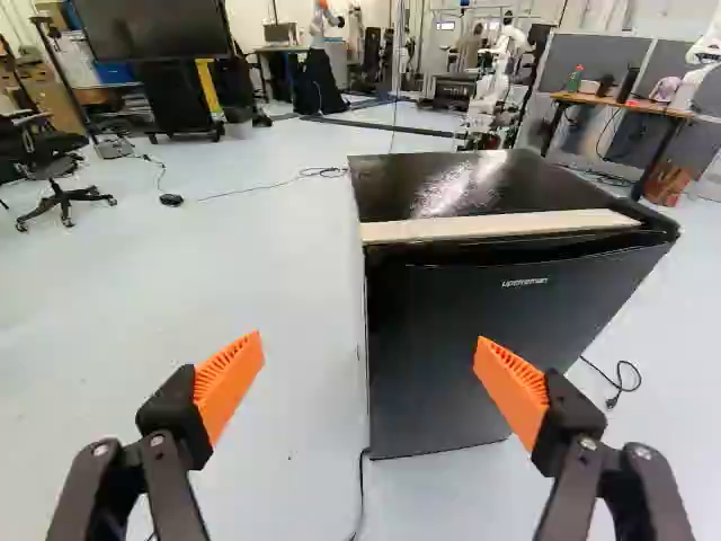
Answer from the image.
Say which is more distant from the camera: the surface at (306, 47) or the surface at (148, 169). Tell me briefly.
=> The surface at (306, 47) is the more distant one.
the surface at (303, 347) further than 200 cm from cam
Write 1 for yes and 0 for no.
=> 0
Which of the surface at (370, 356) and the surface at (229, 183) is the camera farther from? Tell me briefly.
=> Probably the surface at (229, 183).
